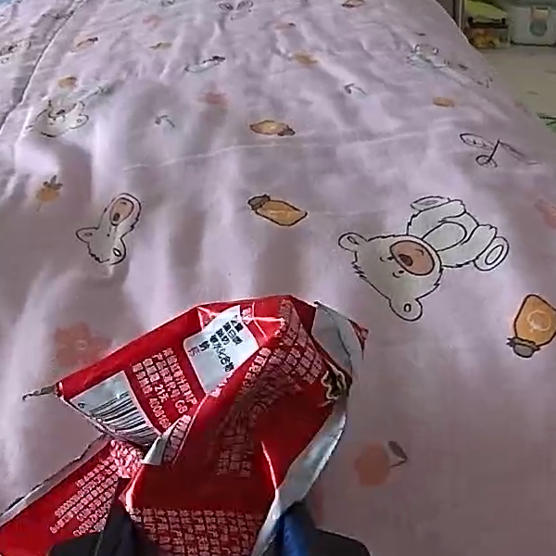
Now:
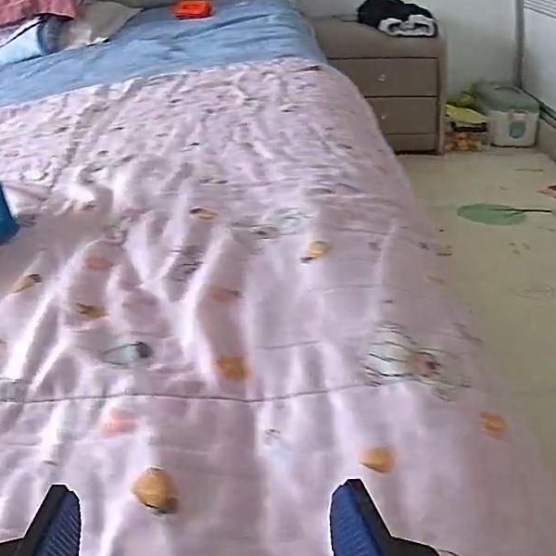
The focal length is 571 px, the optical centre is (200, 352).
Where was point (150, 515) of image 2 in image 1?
out of view
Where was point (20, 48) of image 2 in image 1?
out of view
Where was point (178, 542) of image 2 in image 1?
out of view
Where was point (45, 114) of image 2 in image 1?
out of view
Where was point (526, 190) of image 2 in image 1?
out of view
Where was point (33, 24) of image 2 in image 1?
out of view
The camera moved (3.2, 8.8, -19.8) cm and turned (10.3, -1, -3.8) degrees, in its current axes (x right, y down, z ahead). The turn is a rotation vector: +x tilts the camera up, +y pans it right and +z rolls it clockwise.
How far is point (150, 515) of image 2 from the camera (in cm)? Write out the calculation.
Match in image 1: out of view, so can't triangulate
Depth by eye ≈ 21.3 cm
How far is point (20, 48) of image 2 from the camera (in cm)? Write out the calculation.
Match in image 1: out of view, so can't triangulate
Depth by eye ≈ 136.8 cm
